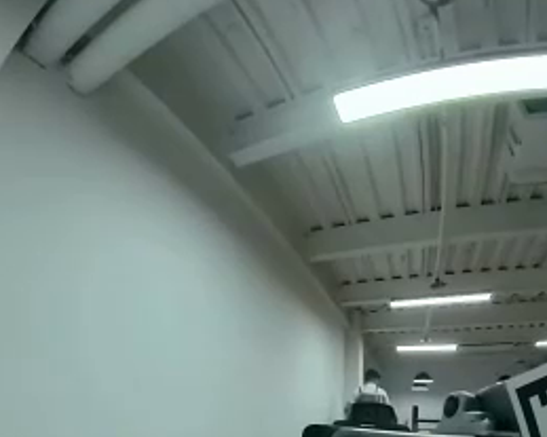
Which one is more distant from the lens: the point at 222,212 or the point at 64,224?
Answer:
point at 222,212
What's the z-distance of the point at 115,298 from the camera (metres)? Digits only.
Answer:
1.21
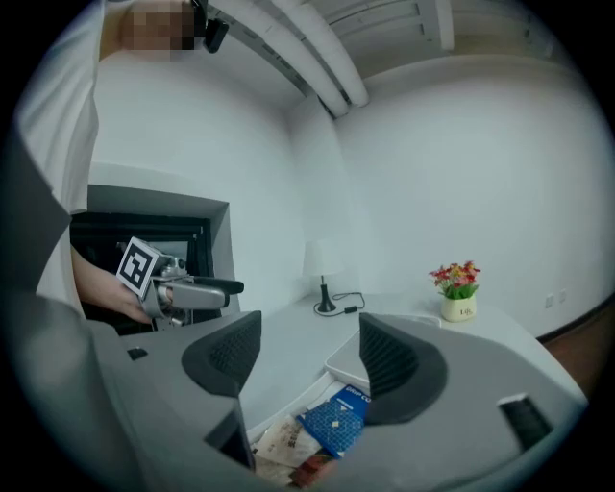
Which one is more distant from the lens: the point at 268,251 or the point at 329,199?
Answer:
point at 329,199
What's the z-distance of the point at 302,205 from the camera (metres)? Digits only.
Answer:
1.16
